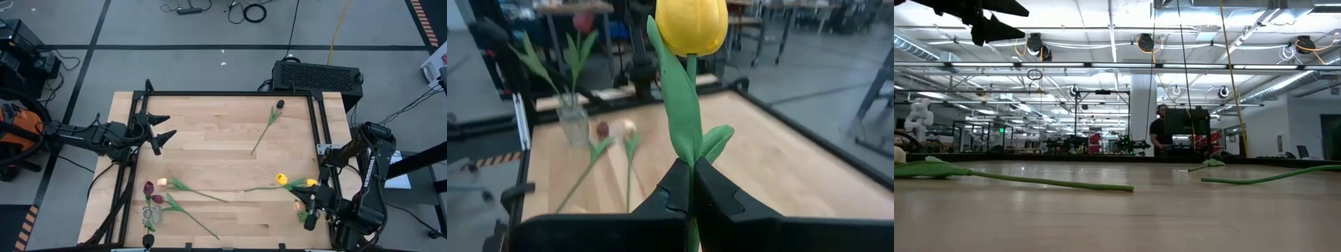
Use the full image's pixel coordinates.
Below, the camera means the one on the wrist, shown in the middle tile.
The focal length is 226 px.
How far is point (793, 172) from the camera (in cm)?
53.9
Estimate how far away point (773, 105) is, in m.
2.648
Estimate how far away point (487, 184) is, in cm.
153.4
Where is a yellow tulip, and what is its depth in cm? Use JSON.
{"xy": [690, 25], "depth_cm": 9.9}
